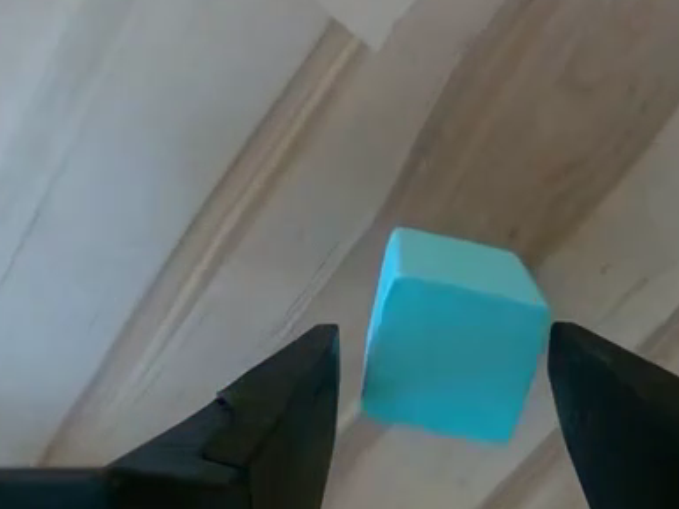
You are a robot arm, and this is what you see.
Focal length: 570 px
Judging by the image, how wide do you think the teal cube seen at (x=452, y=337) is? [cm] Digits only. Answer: 3.0
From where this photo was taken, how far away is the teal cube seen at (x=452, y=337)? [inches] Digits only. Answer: 3.9
